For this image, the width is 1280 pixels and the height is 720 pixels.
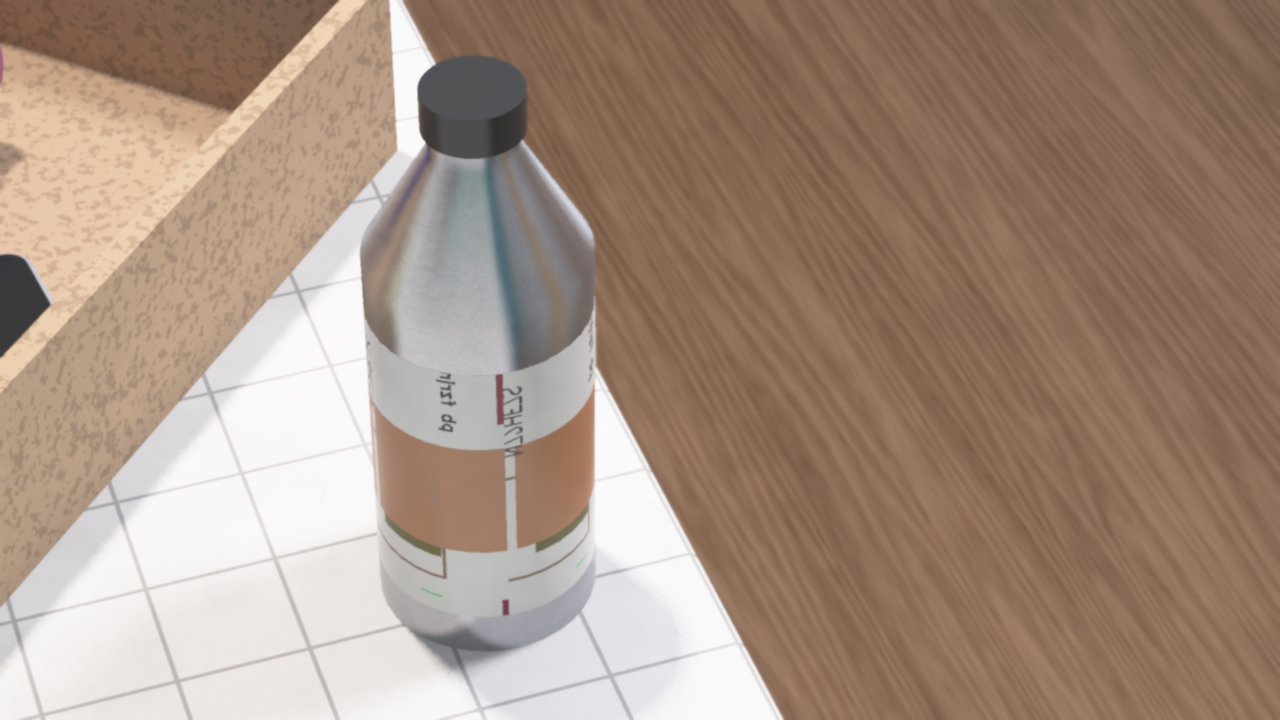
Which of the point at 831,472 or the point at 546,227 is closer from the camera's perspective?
the point at 546,227

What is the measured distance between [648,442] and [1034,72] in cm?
56.0

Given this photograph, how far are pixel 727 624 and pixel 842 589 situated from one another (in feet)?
4.060

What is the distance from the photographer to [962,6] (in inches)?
107.71

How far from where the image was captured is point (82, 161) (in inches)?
45.00

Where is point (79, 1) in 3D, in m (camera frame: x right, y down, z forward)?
(-0.205, -0.131, 1.167)

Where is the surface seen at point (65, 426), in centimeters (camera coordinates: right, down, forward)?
(-17.7, 2.0, 98.4)

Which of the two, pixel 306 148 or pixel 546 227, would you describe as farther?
pixel 306 148

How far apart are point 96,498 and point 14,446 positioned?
0.205 ft

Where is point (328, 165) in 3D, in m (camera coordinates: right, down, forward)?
(-0.108, -0.067, 1.104)

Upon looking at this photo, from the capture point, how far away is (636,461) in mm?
1031

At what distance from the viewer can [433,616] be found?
0.962 meters

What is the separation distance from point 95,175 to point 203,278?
11.5 centimetres

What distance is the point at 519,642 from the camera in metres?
0.967

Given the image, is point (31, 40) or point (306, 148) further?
point (31, 40)

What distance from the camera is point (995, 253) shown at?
248.4 cm

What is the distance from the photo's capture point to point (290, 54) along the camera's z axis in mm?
1070

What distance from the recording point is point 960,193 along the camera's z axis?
254.1 centimetres

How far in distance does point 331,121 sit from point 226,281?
0.245 feet

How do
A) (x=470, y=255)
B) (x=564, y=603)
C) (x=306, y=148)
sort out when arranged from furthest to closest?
(x=306, y=148) → (x=564, y=603) → (x=470, y=255)

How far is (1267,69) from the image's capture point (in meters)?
2.670

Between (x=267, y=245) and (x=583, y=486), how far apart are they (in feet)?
0.611

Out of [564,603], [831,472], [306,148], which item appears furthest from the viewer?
[831,472]
